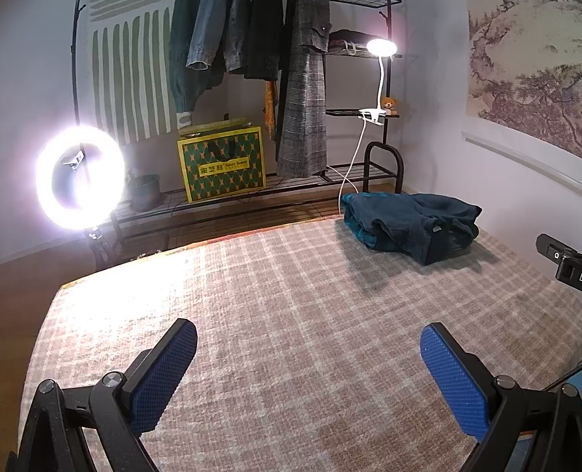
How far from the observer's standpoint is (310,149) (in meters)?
1.056

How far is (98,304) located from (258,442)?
0.472m

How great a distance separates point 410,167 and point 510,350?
1.648 meters

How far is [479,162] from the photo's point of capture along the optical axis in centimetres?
108.5

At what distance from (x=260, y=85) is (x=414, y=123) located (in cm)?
105.0

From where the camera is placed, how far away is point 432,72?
1.243 meters

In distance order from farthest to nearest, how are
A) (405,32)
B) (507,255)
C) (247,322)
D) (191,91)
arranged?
1. (405,32)
2. (191,91)
3. (507,255)
4. (247,322)

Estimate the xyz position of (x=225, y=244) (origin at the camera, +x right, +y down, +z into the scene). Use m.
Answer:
(-0.163, 0.020, 0.655)

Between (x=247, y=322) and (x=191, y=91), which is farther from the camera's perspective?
(x=191, y=91)

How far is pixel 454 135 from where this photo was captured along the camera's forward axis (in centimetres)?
122.7

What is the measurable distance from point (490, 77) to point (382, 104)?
581 millimetres

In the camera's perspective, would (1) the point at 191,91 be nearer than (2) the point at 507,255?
No

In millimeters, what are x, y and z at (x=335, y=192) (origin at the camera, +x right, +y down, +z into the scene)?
(263, -258, 1576)

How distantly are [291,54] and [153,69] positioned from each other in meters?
0.596

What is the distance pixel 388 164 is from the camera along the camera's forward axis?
1.594 metres

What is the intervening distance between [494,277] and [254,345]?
20.79 inches

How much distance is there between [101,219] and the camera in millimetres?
677

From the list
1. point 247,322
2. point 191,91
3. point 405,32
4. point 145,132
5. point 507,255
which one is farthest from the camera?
point 405,32

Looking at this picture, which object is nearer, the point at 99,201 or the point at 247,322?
the point at 247,322

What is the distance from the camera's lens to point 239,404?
0.304 metres

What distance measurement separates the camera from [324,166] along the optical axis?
1.163m

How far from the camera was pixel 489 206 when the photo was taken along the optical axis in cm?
107.0

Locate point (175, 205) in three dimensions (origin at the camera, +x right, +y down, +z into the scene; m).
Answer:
(-0.531, -0.146, 1.163)
